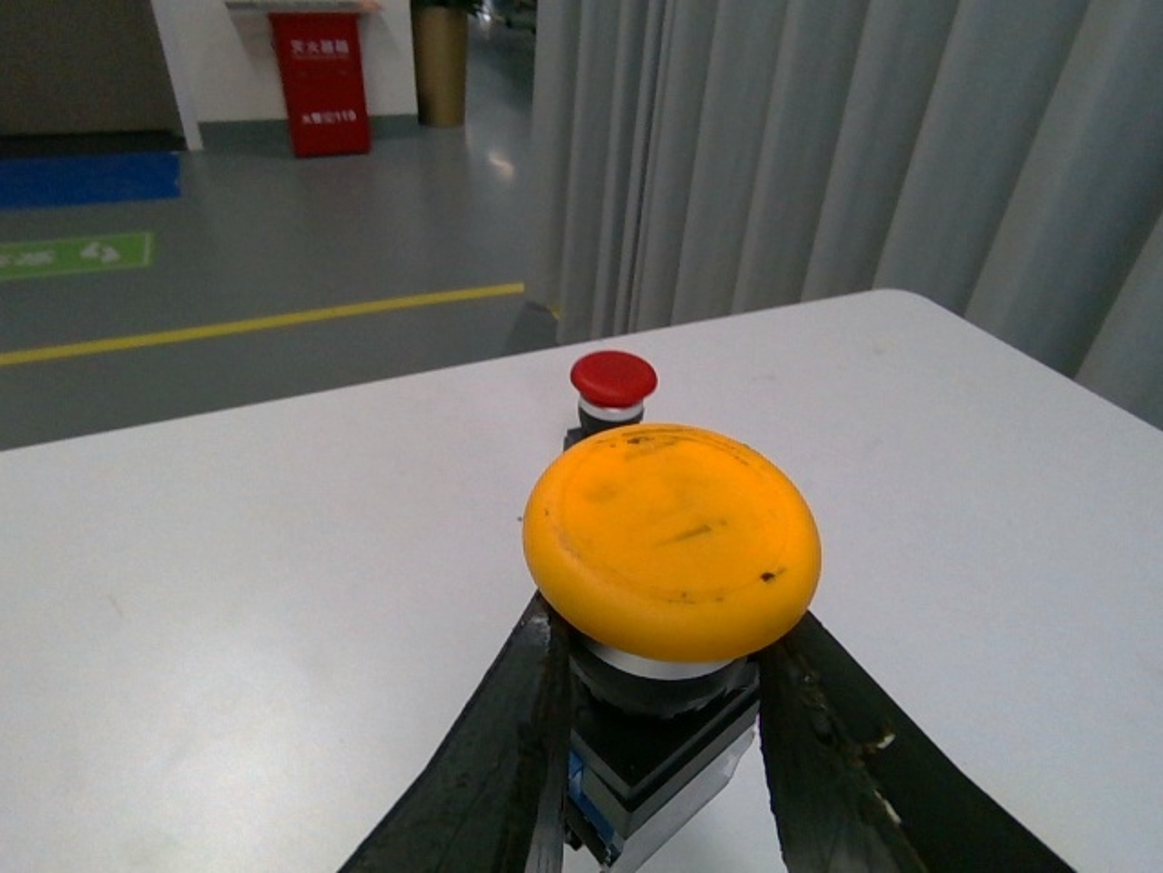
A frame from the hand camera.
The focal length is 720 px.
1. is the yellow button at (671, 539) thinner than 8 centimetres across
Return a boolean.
true
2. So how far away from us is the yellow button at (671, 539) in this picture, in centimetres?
8.4 centimetres
